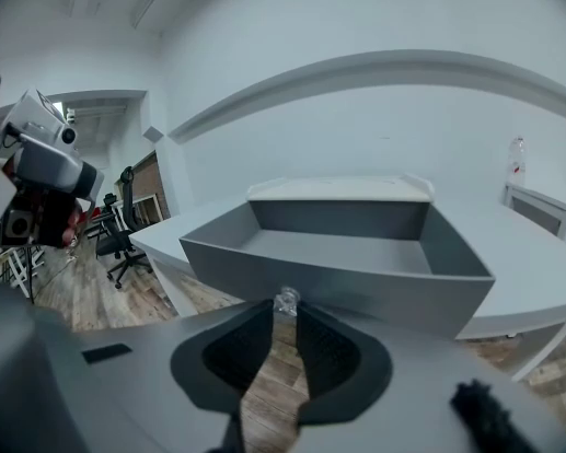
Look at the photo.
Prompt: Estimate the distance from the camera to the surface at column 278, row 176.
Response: roughly 50.4 in

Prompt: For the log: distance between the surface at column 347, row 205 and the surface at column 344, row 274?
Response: roughly 4.2 in

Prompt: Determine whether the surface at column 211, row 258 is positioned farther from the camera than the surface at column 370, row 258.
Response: no

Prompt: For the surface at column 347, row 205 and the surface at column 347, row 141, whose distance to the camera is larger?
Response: the surface at column 347, row 141

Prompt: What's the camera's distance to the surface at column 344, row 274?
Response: roughly 3.9 in

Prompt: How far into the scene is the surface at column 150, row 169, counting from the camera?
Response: roughly 86.4 in

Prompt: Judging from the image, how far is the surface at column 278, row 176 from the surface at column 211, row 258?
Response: roughly 48.1 in

